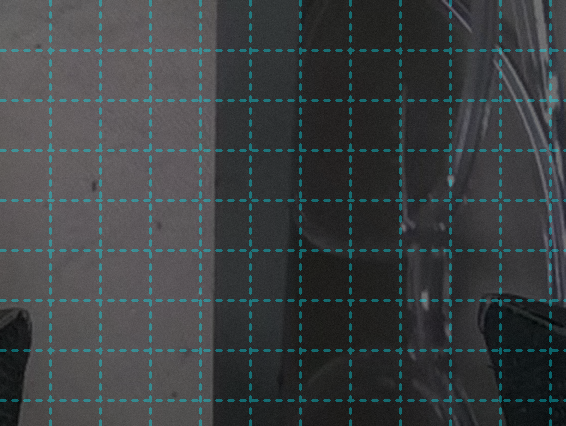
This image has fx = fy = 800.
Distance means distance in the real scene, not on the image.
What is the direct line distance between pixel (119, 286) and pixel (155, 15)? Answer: 4.9 cm or so.
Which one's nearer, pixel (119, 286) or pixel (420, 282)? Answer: Pixel (420, 282), by the look of it.
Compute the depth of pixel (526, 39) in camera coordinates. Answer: Close to 11.7 cm.
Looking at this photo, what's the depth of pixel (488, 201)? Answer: 11.9 cm or so.
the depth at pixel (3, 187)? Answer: 15.0 cm.
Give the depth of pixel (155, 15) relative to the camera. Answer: 14.3 cm, roughly.
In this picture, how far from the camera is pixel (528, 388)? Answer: 9.6 cm or so.
